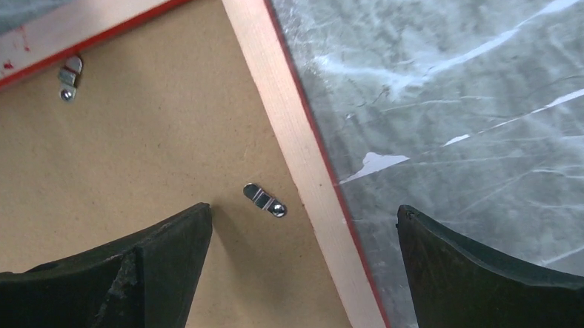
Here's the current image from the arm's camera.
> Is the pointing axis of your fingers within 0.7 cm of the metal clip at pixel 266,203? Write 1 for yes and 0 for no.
0
